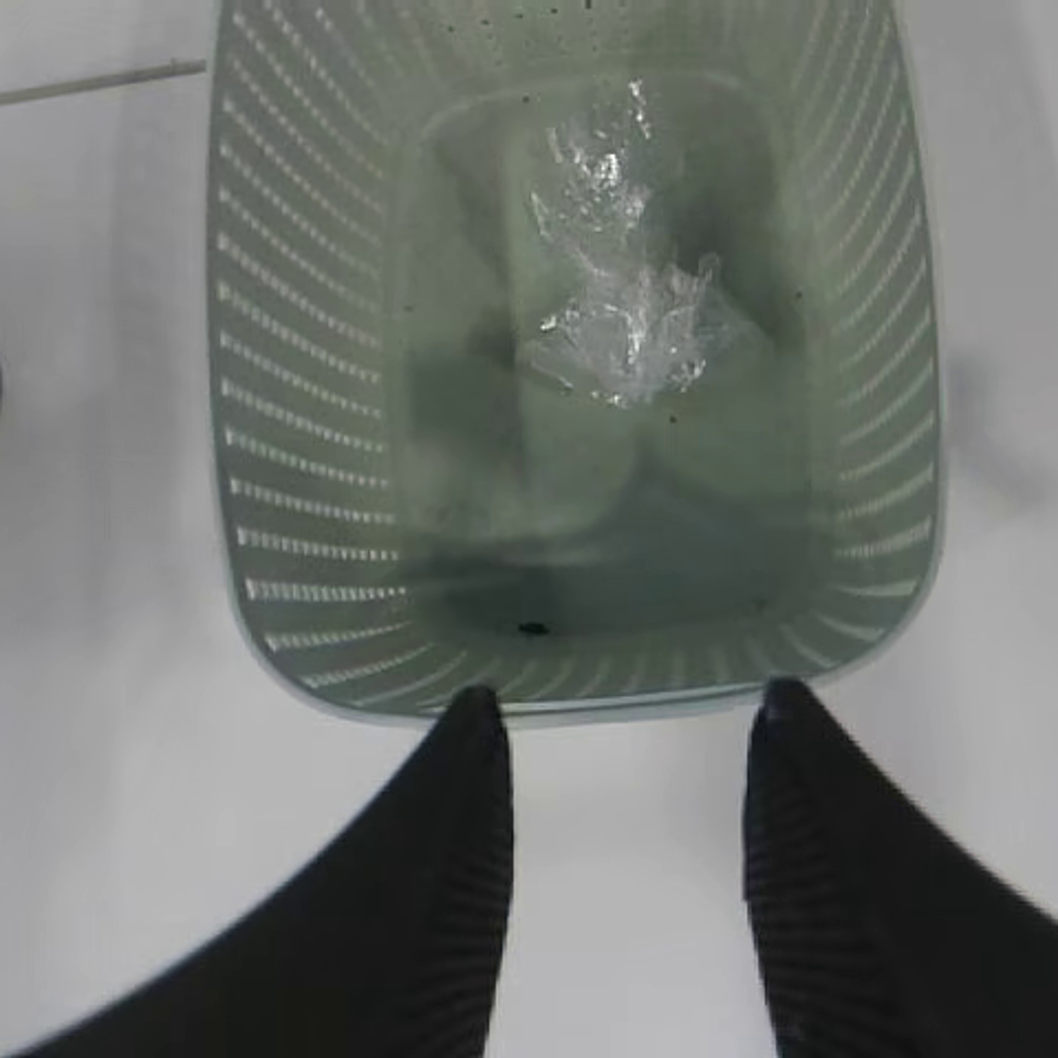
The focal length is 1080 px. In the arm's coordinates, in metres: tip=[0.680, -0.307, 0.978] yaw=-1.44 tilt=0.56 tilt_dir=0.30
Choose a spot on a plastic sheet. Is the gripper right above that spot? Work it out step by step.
Plastic sheet: pixel (624, 298)
Going straight down, the gripper lands at: (667, 671)
Offset right in the picture ≈ -0.012 m
Offset up in the picture ≈ 0.094 m
Picture right, in the arm's axes = (cos(yaw), sin(yaw)) = (cos(-1.44), sin(-1.44)) = (0.130, -0.991)
Picture up, in the arm's axes = (-sin(yaw), cos(yaw)) = (0.991, 0.130)
Move = offset right * picture right + offset up * picture up = -0.012 * (0.130, -0.991) + 0.094 * (0.991, 0.130) = (0.092, 0.024) m
New position = tip + move = (0.680, -0.307) + (0.092, 0.024) = (0.772, -0.283) m
Distance to move = sqrt(0.092^2 + 0.024^2) = 0.095 m
Lined up (within 0.02 m)? 0.095 >= 0.02, so no
